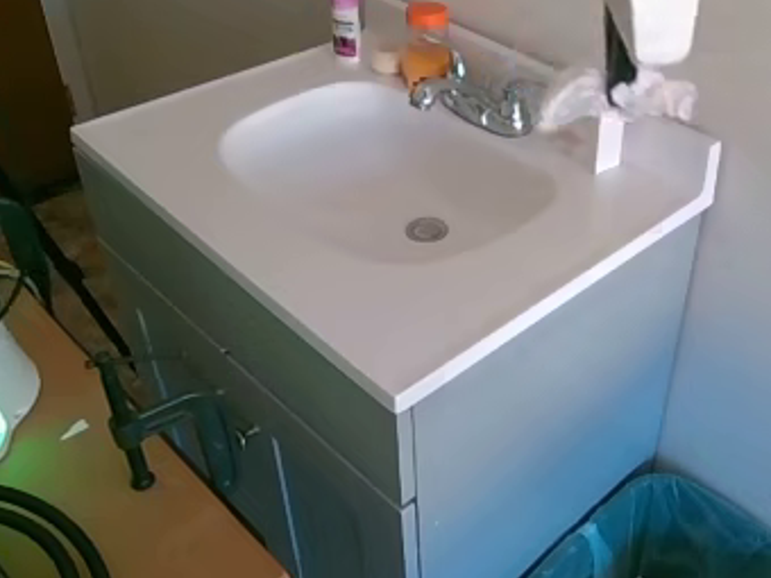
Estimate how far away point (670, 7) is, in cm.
56.3
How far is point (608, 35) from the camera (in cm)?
69.1
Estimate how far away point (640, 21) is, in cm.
56.6
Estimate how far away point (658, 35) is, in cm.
57.4
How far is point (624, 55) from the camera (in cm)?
68.0
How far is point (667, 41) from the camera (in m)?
0.578
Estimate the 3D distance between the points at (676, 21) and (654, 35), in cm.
1.7
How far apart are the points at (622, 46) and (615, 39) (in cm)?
0.9
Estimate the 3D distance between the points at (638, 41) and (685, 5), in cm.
3.7
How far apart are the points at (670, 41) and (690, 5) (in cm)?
2.7
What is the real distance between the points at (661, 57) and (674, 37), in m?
0.016
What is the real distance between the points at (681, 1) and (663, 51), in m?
0.035
